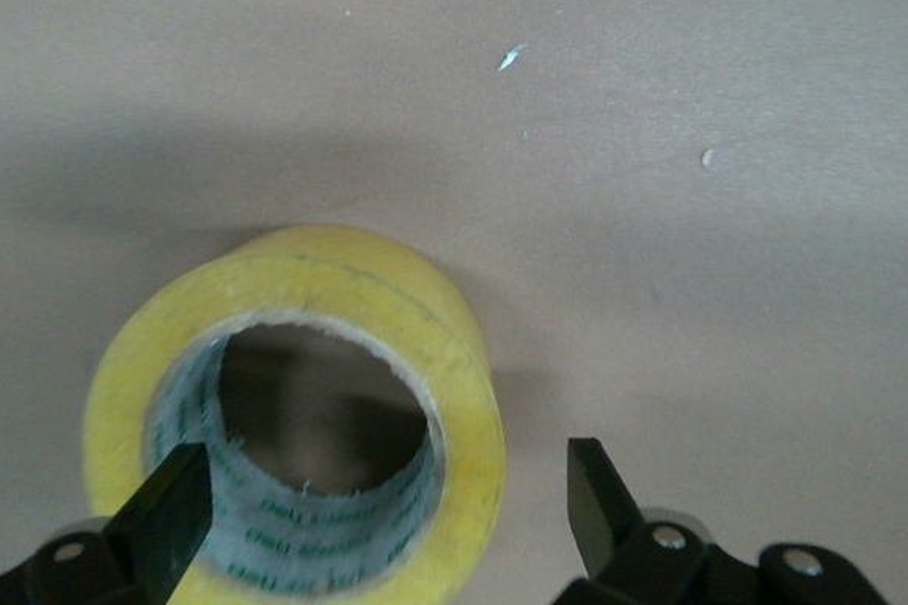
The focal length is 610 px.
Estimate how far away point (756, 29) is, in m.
0.178
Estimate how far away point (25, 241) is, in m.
0.195
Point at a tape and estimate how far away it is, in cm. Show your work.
Position in the image: (406, 541)
Endpoints: (85, 415), (498, 415)
Apparent size = 498 - 85 = 413 px
True size ≈ 10.4 cm
Depth = focal length * true size / apparent size = 610 * 10.4 / 413 = 15.4 cm
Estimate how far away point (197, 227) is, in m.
0.192
